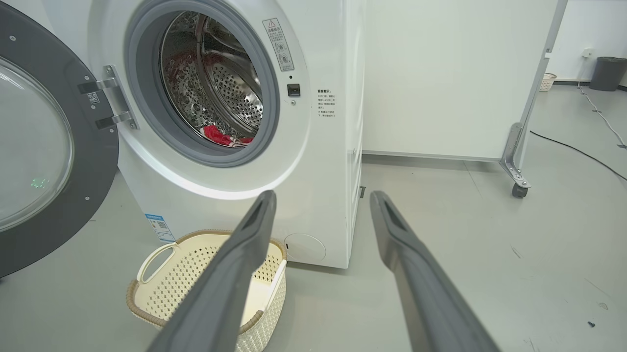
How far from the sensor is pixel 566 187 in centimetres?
86.7

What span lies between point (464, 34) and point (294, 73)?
0.67 m

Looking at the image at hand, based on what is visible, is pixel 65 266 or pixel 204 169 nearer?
pixel 204 169

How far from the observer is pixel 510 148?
2.924 ft

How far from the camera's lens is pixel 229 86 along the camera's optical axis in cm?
80.9

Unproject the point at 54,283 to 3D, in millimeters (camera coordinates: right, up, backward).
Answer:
(-731, -261, -646)

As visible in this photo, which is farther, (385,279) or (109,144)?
(385,279)

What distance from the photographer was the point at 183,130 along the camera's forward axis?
571mm

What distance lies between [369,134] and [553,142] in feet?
3.30

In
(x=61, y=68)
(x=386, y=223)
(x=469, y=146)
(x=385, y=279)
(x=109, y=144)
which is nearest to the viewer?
(x=386, y=223)

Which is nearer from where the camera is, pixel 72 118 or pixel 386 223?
pixel 386 223

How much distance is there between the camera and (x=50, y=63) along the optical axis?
0.38 meters

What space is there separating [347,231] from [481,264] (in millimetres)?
389

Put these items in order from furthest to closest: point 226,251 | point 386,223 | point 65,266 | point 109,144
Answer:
1. point 65,266
2. point 109,144
3. point 386,223
4. point 226,251

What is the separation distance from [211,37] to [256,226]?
0.85 meters

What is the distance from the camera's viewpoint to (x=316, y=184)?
48.3 centimetres

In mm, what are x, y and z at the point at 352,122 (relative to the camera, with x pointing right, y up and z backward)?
(73, 130, -454)

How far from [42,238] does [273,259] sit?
42.0cm

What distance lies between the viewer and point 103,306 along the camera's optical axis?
1.905ft

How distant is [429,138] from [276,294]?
2.714ft

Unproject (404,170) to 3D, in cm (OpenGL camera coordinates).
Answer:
(40.0, 9.4, -105.9)

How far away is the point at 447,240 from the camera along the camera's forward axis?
2.317 ft

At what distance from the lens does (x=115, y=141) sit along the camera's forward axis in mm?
492
